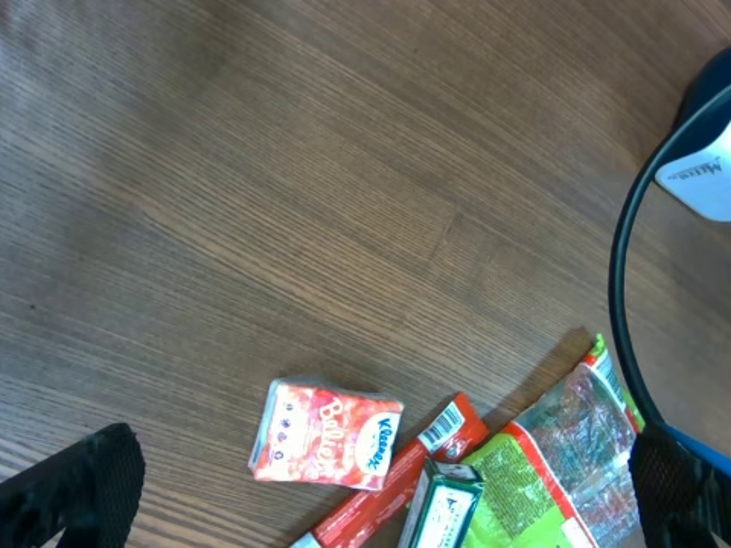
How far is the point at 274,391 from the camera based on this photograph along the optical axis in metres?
0.26

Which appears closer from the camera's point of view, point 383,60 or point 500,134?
point 383,60

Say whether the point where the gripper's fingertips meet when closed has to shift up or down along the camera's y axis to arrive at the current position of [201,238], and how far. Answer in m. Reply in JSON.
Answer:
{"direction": "up", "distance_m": 0.053}

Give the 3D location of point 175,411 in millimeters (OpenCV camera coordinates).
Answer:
(-101, 74, 269)

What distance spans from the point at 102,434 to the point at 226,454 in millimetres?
205

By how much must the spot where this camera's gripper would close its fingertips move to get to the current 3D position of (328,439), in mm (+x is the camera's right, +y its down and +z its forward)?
(-23, 53, 166)

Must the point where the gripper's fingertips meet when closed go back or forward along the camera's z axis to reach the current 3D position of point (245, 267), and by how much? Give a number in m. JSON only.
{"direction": "forward", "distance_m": 0.185}

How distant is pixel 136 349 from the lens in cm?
26.3

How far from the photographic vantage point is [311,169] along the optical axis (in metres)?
0.29

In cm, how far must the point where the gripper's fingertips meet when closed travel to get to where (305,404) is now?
17.0

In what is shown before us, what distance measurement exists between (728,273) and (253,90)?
1.322ft

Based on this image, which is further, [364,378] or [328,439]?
[364,378]

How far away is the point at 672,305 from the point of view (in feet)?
1.25

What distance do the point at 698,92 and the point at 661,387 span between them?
0.23m

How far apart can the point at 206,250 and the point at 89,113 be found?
3.50 inches

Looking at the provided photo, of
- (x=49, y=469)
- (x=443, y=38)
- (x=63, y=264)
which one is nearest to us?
(x=49, y=469)

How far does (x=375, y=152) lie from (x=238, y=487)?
21.1cm

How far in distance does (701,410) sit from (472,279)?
243mm

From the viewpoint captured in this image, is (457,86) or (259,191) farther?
(457,86)

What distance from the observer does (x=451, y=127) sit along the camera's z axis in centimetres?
32.0

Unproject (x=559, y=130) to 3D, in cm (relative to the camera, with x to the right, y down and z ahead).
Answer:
(13.9, -10.3, 34.6)

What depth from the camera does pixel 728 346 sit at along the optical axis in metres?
0.40

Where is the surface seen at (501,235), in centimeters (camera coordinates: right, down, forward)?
(9.3, -2.6, 33.2)

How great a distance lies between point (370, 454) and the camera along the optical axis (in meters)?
0.27

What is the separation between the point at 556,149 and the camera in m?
0.34

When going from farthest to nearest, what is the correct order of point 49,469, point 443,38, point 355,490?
1. point 443,38
2. point 355,490
3. point 49,469

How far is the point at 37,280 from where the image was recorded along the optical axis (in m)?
0.25
